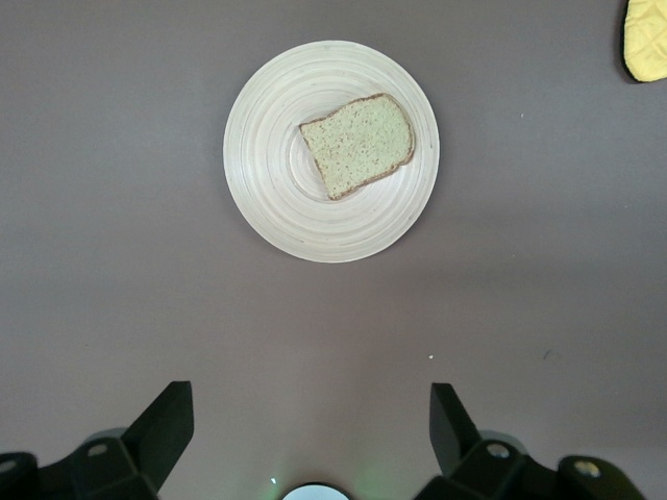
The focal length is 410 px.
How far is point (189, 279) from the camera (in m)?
0.649
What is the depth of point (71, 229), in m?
0.637
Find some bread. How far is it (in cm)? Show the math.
Position in the image: (360, 143)
Edge pixels: (316, 163), (409, 121)
Span in the image = sqrt((409 - 316)**2 + (163 - 121)**2) = 102 px
Physical span ~ 14.1 cm
Depth = focal length * physical span / span in the image = 410 * 14.1 / 102 = 56.7 cm
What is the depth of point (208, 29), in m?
0.573
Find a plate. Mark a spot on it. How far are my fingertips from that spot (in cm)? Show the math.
Where the fingertips would meet: pixel (311, 407), depth ~ 16.4 cm
Plate: pixel (306, 82), depth ~ 56.1 cm
Forward = object depth - fingertip depth = 56.1 - 16.4 = 39.7 cm
Right of the fingertips ~ -3.1 cm
Down from the fingertips ~ -30.1 cm
Distance = sqrt(forward**2 + right**2 + down**2) = sqrt(39.7**2 + (-3.1)**2 + (-30.1)**2) = 49.9 cm
